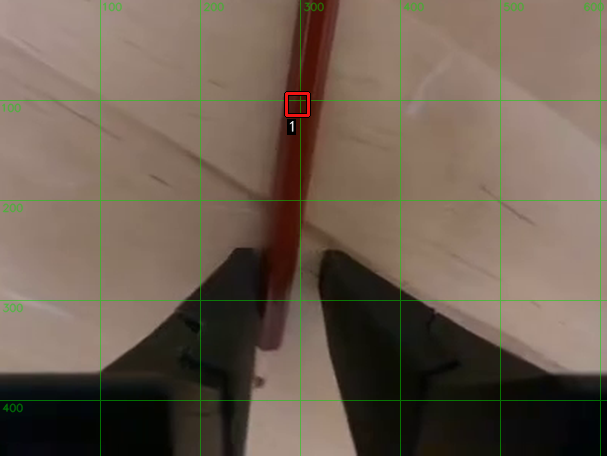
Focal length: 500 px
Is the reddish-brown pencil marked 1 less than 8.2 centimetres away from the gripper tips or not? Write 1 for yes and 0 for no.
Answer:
1
